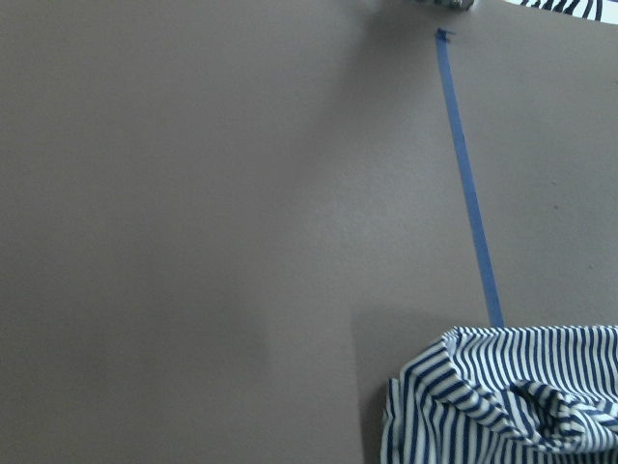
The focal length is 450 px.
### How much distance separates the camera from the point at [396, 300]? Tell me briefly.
I'd say 11.0in.

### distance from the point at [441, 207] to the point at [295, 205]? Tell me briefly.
They're about 4.1in apart.

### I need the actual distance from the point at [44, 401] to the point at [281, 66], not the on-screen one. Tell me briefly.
My estimate is 9.9in.

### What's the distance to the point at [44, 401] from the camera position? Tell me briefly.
It's 8.4in away.

